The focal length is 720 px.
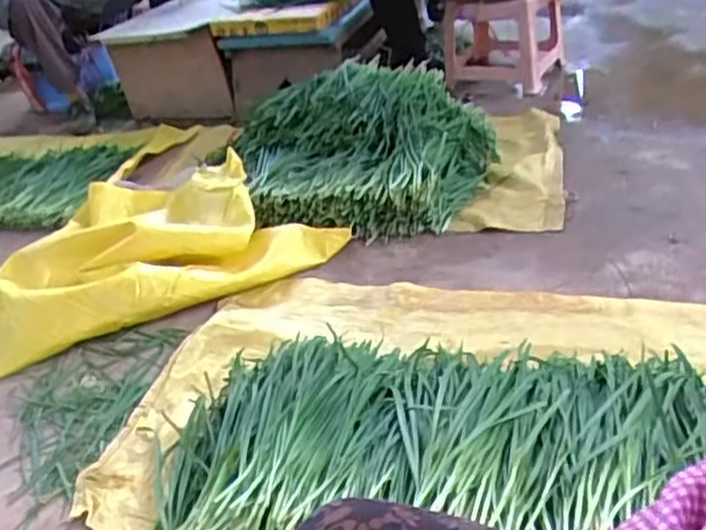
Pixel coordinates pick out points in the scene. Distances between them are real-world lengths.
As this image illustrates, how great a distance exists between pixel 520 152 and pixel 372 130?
0.38 m

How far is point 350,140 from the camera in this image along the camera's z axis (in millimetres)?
1560

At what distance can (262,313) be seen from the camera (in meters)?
1.24

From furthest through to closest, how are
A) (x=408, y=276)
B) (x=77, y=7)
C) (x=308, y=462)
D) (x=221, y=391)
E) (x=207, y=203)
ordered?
(x=77, y=7)
(x=207, y=203)
(x=408, y=276)
(x=221, y=391)
(x=308, y=462)

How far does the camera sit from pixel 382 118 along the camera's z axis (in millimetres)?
1625

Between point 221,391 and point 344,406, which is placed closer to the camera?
point 344,406

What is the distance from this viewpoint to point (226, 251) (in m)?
1.34

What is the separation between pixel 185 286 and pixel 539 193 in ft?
2.42

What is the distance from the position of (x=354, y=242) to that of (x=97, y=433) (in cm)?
59.6

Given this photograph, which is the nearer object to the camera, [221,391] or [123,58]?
[221,391]

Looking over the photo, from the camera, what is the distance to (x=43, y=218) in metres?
1.60

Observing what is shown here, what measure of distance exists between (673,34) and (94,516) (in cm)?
225.0

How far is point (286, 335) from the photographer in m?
1.20

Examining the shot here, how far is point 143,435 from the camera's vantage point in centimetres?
102.8

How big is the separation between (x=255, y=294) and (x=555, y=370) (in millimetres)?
585

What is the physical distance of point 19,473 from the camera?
100.7 centimetres

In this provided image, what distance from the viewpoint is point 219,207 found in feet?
4.81

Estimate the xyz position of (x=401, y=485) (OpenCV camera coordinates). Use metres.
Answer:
(0.051, 0.231, 0.755)

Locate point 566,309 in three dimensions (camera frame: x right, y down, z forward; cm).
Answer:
(34.3, 7.2, 115.6)

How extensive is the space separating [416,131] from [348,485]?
983 millimetres

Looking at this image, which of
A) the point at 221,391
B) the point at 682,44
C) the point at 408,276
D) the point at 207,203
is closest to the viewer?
the point at 221,391

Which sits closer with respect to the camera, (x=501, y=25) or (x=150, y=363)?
(x=150, y=363)

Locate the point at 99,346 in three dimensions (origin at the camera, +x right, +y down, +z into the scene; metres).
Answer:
(-0.428, 0.138, 1.216)
